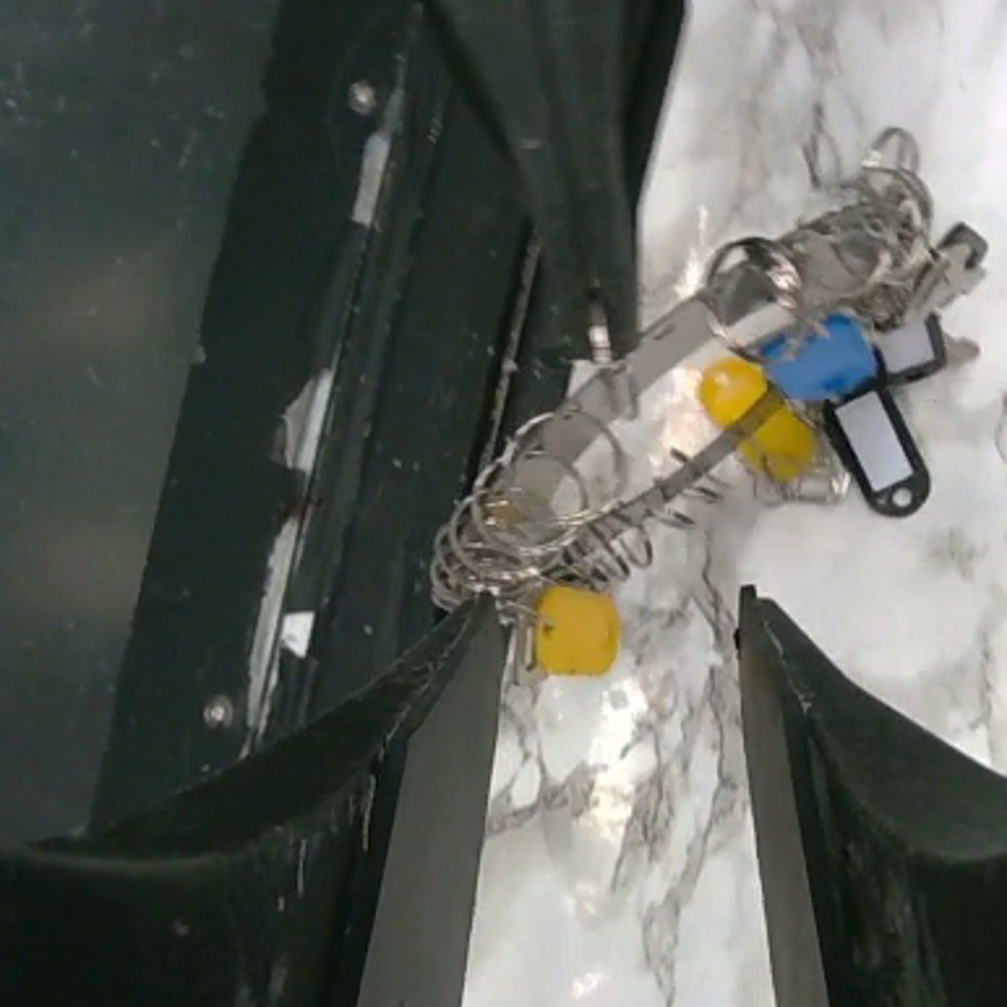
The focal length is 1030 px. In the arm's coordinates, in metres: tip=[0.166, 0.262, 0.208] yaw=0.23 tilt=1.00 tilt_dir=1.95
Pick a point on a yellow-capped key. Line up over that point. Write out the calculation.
Yellow-capped key: pixel (783, 444)
Where the gripper would land: (769, 612)
Gap right in the image ≈ 0.007 m
Gap up in the image ≈ 0.055 m
Image right, in the arm's axes = (cos(yaw), sin(yaw)) = (cos(0.23), sin(0.23)) = (0.974, 0.228)
Image up, in the arm's axes = (-sin(yaw), cos(yaw)) = (-0.228, 0.974)
Move = gap right * image right + gap up * image up = 0.007 * (0.974, 0.228) + 0.055 * (-0.228, 0.974) = (-0.006, 0.055) m
Goal = tip + move = (0.166, 0.262) + (-0.006, 0.055) = (0.160, 0.317) m
Distance to move = sqrt((-0.006)^2 + 0.055^2) = 0.055 m
Already lined up (within 0.02 m)? 0.055 >= 0.02, so no
